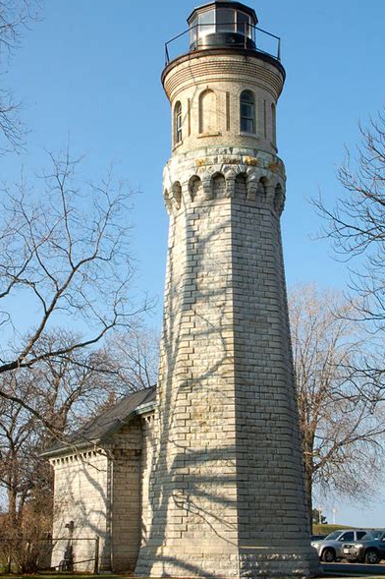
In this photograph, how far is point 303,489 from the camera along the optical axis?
2257 centimetres

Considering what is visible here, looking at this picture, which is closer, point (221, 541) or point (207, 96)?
point (221, 541)

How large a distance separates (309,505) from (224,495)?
1531 centimetres

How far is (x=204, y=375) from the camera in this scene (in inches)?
872

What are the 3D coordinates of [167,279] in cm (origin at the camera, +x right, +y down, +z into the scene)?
(-76, -30, 2453)

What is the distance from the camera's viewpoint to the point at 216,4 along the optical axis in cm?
2613

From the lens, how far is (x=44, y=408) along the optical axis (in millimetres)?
41073

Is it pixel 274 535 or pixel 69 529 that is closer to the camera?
pixel 274 535

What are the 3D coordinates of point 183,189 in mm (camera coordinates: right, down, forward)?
(-280, -3004, 24214)

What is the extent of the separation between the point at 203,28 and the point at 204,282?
8.67 m

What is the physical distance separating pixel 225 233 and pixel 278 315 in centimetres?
280

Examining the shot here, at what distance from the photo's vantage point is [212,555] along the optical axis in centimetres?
2056

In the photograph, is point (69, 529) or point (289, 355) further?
point (69, 529)

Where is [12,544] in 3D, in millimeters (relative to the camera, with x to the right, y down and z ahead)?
(-5412, 7637, 23924)

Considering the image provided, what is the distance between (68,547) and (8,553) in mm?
3657

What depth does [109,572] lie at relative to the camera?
2513cm

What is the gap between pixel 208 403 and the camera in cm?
2186

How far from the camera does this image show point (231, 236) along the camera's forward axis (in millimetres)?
23132

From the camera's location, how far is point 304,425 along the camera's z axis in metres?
37.0

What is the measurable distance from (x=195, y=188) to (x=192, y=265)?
2.45 m

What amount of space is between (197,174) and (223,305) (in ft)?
13.5
